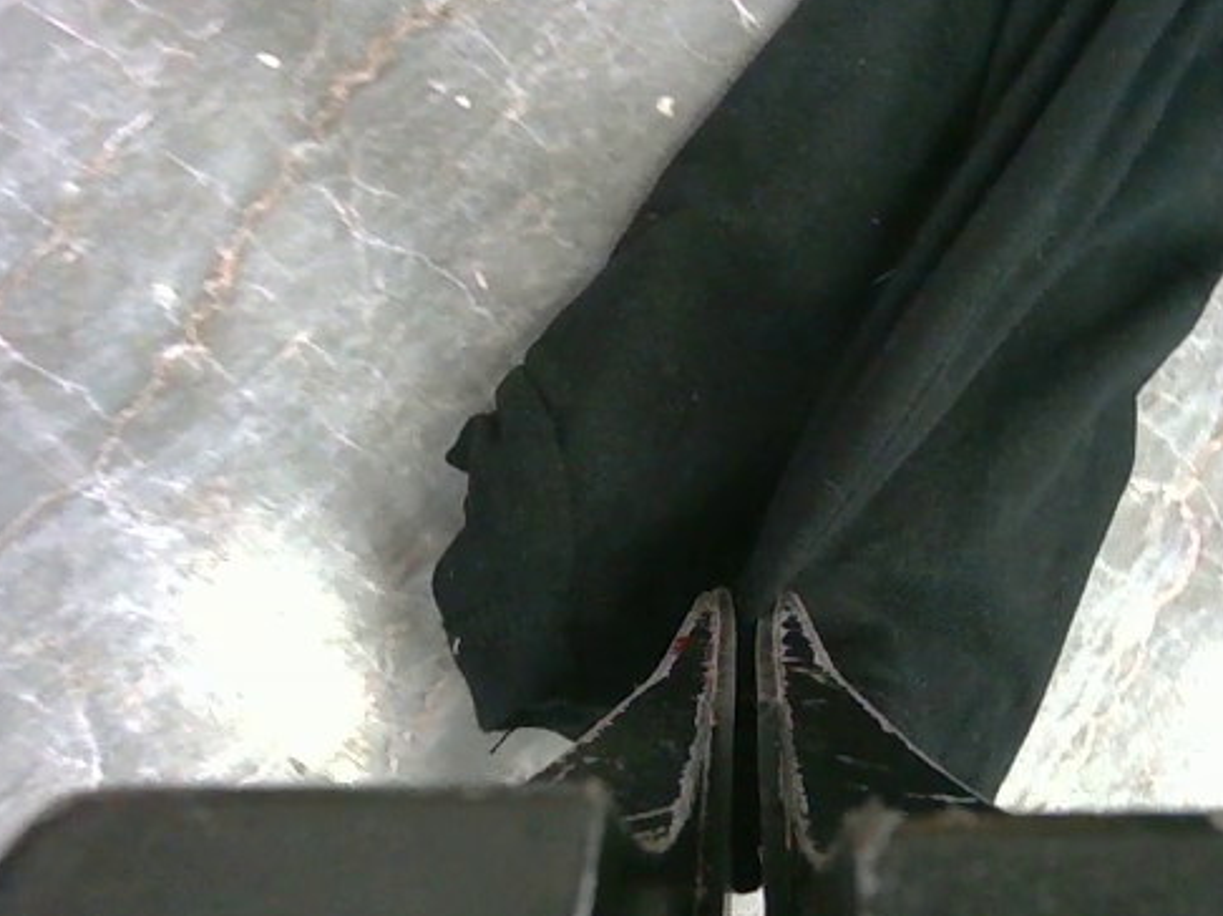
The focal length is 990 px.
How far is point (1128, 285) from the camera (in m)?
0.191
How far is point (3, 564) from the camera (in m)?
0.144
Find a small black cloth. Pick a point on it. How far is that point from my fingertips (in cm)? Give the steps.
Where the fingertips would meet: at (750, 618), depth ≈ 14.9 cm
Small black cloth: at (856, 358), depth ≈ 17.0 cm
Ahead = object depth - fingertip depth = 17.0 - 14.9 = 2.1 cm
Right of the fingertips ≈ 1.8 cm
Down from the fingertips ≈ -4.2 cm
Distance = sqrt(ahead^2 + right^2 + down^2) = sqrt(2.1^2 + 1.8^2 + (-4.2)^2) = 5.0 cm
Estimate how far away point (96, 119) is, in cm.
14.5
